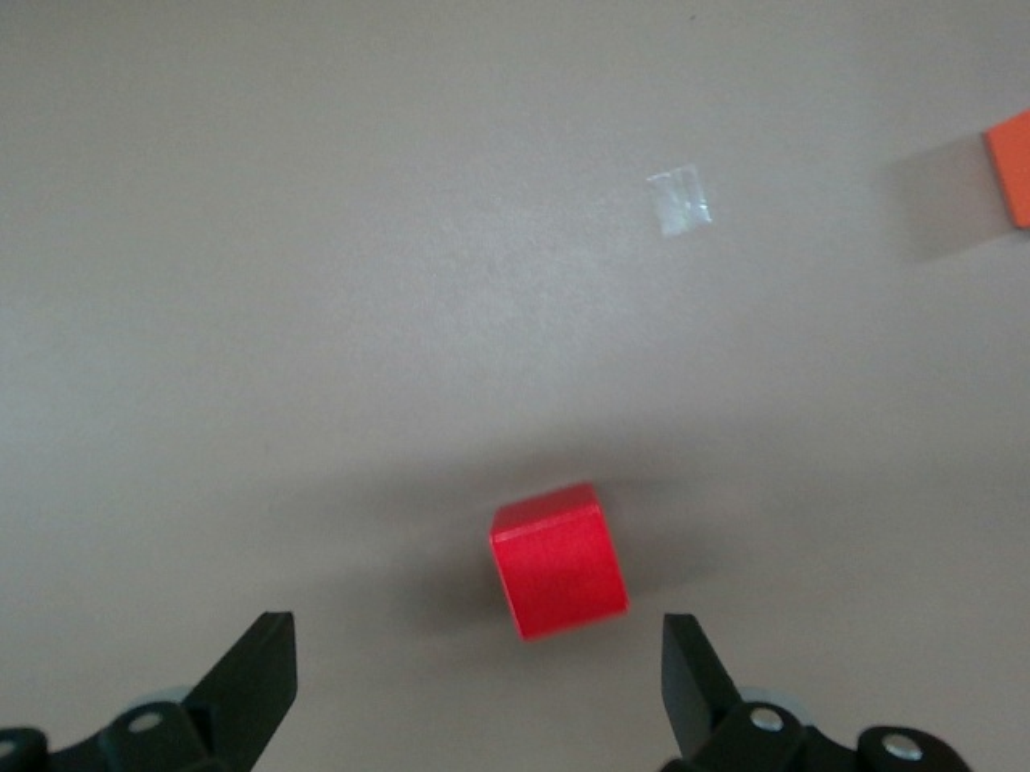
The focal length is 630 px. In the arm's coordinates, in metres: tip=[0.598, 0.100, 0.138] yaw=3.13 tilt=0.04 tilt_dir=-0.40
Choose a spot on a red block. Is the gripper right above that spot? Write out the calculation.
Red block: at (549, 539)
Spot straight below the gripper: (506, 520)
Error right in the picture ≈ 0.018 m
Error up in the picture ≈ -0.006 m
Picture right, in the arm's axes = (cos(yaw), sin(yaw)) = (cos(3.13), sin(3.13)) = (-1.000, 0.012)
Picture up, in the arm's axes = (-sin(yaw), cos(yaw)) = (-0.012, -1.000)
Move = error right · picture right + error up · picture up = 0.018 · (-1.000, 0.012) + (-0.006) · (-0.012, -1.000) = (-0.018, 0.006) m
Goal = tip + move = (0.598, 0.100) + (-0.018, 0.006) = (0.580, 0.106) m
Distance to move = √((-0.018)² + 0.006²) = 0.019 m
Lined up (within 0.02 m)? 0.019 < 0.02, so yes
